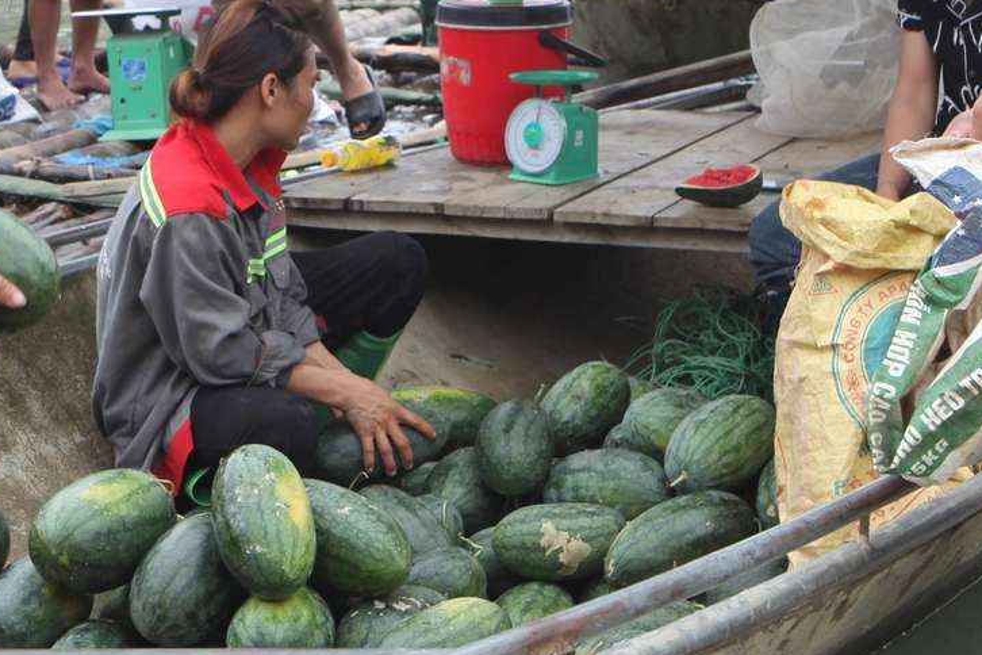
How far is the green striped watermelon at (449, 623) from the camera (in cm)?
320.5
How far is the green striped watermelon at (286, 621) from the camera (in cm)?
324.2
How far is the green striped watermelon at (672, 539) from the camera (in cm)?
350.8
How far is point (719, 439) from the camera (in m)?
3.770
